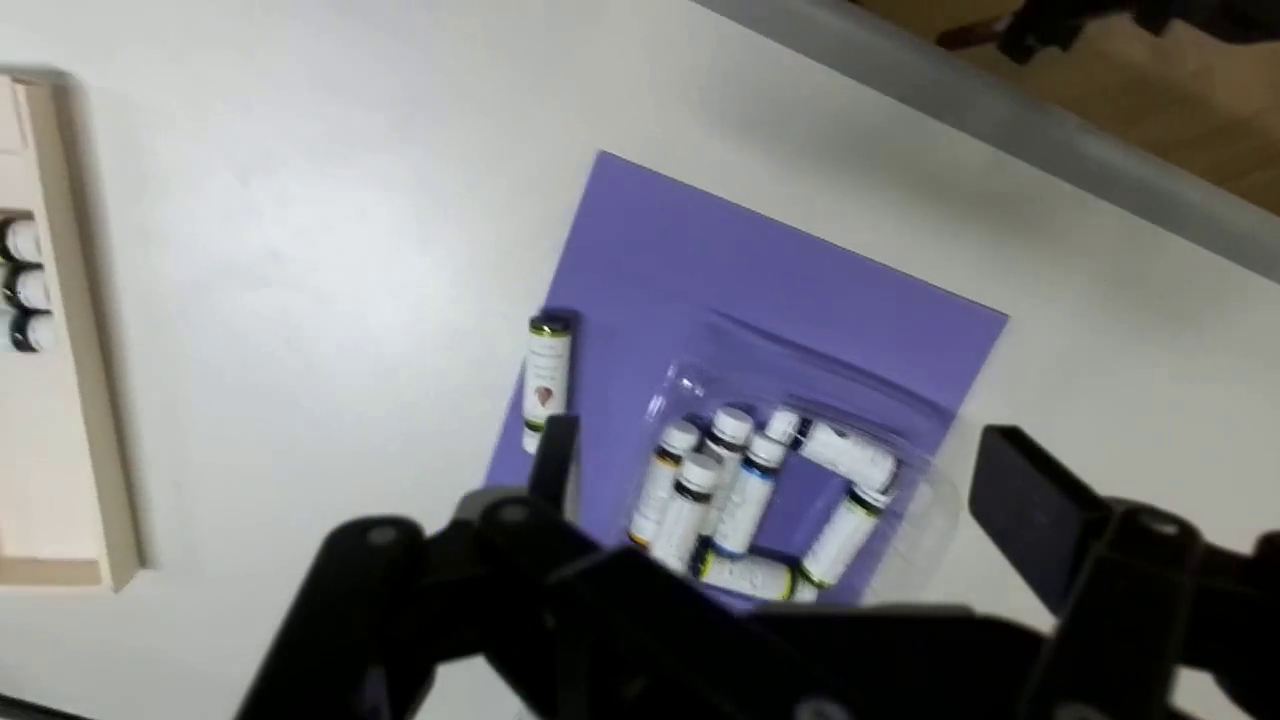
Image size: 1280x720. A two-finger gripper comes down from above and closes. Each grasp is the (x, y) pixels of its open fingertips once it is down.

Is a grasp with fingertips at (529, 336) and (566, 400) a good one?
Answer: No

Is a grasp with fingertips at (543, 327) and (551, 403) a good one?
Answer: No

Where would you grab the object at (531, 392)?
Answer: [[509, 366], [586, 371]]

